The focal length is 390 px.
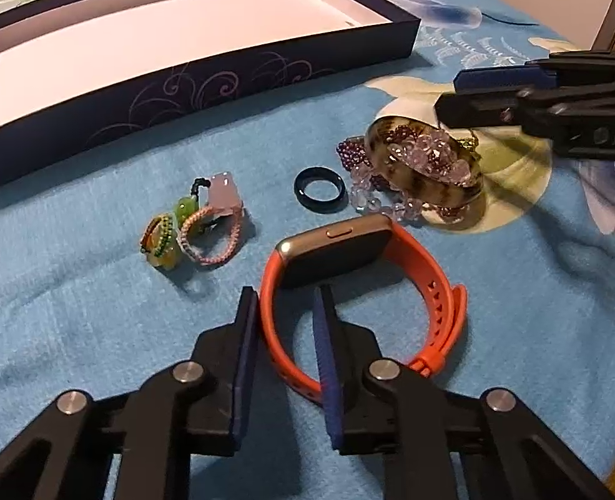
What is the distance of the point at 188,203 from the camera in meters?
0.138

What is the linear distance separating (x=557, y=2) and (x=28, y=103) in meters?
1.723

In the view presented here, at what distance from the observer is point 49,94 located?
0.182m

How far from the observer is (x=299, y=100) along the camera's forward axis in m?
0.203

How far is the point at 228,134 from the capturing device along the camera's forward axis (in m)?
0.180

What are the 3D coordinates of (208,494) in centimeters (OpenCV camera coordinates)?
(-2.8, 7.4, 9.5)

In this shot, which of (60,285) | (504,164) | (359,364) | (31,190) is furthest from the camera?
(504,164)

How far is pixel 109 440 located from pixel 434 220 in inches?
5.92

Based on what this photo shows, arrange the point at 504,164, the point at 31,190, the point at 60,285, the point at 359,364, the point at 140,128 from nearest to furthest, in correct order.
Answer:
the point at 359,364, the point at 60,285, the point at 31,190, the point at 140,128, the point at 504,164

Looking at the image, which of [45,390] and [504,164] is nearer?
[45,390]

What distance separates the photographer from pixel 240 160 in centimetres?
17.1

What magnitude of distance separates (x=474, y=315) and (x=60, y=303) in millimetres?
157

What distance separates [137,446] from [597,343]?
0.597 feet

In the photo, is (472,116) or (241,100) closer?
(472,116)

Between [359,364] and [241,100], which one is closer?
[359,364]

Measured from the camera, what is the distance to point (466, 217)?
17.0cm

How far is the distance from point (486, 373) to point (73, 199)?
0.601 feet

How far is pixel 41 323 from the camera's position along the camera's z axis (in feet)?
0.371

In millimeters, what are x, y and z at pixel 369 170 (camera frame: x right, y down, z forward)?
(29, -36, 172)

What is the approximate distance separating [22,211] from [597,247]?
11.46 inches

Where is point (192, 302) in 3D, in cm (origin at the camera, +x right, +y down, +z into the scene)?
(-4.0, 1.9, 13.0)

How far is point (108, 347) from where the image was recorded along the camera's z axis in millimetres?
115

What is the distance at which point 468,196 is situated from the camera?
15.7 centimetres
